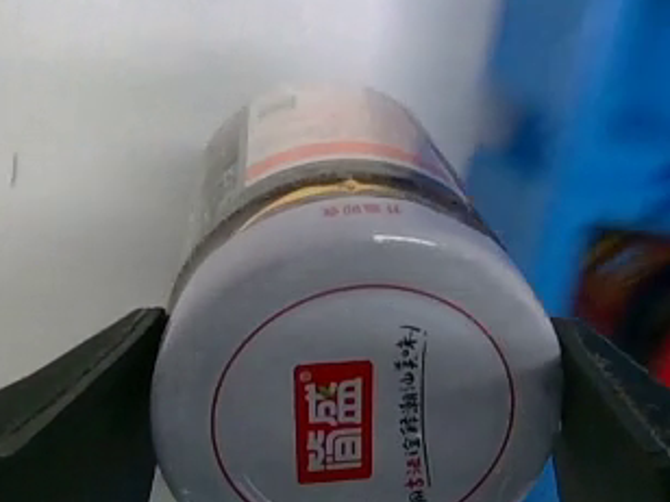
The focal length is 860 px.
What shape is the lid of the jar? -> The lid is round.
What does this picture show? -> A jar with a white lid is held between two dark gripper fingers, with a pale surface and something blue blurred behind it.
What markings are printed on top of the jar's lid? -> It has a red logo block with white characters, a line of black writing and a thin red ring.
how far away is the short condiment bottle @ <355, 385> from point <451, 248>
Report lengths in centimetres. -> About 2.3 centimetres, straight-line.
